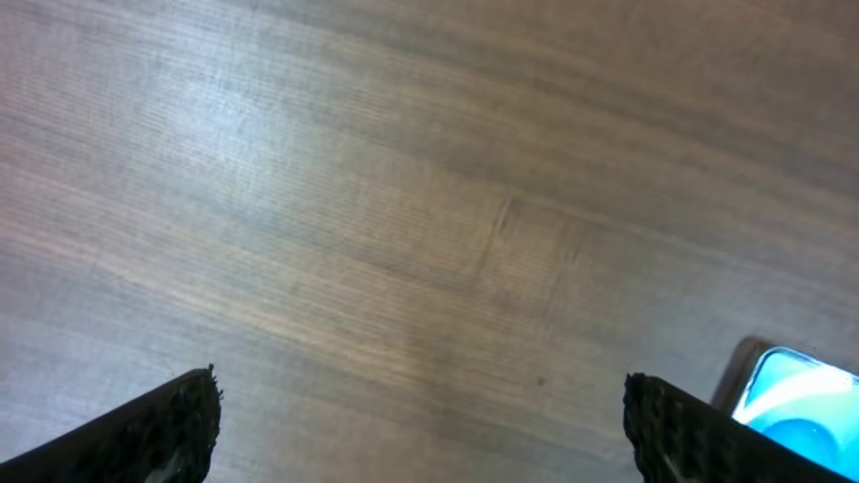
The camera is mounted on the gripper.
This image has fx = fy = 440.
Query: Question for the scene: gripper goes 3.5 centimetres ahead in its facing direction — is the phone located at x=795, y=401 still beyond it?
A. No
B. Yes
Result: B. Yes
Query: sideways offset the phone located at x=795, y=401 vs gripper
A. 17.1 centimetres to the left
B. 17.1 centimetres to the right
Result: B. 17.1 centimetres to the right
